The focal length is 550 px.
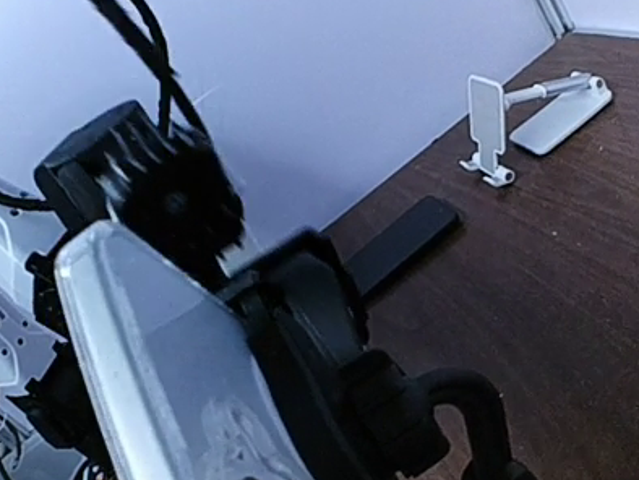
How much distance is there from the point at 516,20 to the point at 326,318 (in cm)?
66.8

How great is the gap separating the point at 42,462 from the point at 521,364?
2.027ft

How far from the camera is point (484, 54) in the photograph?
70.9 cm

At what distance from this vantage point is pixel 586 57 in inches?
23.28

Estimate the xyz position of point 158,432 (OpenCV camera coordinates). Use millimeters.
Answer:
(-24, 28, 76)

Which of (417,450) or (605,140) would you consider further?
(605,140)

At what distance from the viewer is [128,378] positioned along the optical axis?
0.082m

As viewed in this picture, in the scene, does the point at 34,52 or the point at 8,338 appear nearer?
the point at 8,338

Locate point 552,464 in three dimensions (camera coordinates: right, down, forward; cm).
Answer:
(13.6, 13.0, 28.3)

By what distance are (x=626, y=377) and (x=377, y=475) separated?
0.821ft

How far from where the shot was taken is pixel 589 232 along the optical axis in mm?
399

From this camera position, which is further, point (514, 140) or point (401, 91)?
point (401, 91)

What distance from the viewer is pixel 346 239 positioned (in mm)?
620

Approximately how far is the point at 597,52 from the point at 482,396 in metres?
0.601

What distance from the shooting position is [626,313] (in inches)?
12.81

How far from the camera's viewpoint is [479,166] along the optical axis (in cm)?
54.3

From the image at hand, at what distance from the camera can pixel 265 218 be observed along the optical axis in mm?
710

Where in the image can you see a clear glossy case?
[164, 398]
